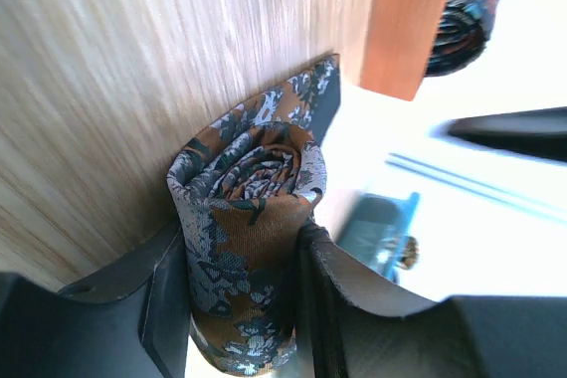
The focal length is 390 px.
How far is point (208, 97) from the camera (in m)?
0.139
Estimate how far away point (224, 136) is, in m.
0.148
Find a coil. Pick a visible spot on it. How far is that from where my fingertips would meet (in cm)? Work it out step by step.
Where the fingertips would meet: at (242, 219), depth ~ 14.9 cm
Coil: at (250, 167), depth ~ 14.5 cm
Forward = object depth - fingertip depth = 14.5 - 14.9 = -0.4 cm
Right of the fingertips ~ 0.3 cm
Down from the fingertips ~ -2.0 cm
Total distance = sqrt(forward**2 + right**2 + down**2) = sqrt((-0.4)**2 + 0.3**2 + (-2.0)**2) = 2.1 cm
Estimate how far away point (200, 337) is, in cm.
12.5
